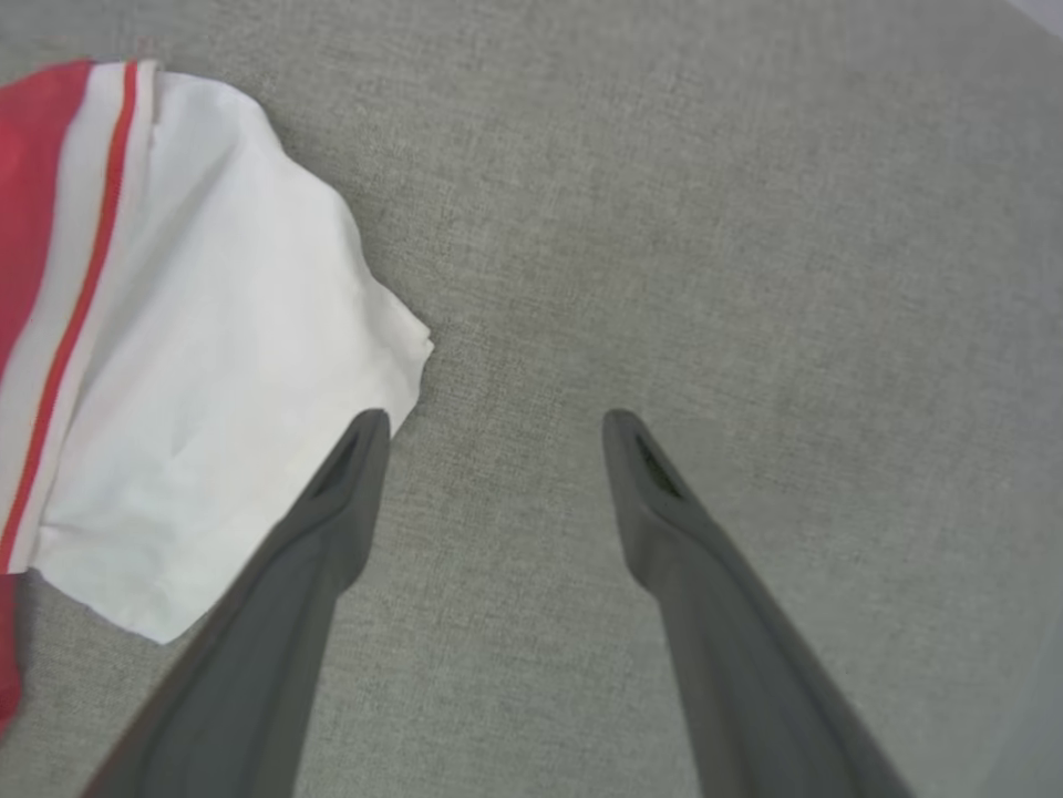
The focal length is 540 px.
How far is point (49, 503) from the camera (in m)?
0.15
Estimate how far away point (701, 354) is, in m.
0.17
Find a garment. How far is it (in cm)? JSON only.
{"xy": [100, 334], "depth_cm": 14.5}
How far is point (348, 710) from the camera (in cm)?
17.6
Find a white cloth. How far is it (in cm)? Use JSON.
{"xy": [257, 341], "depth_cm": 15.1}
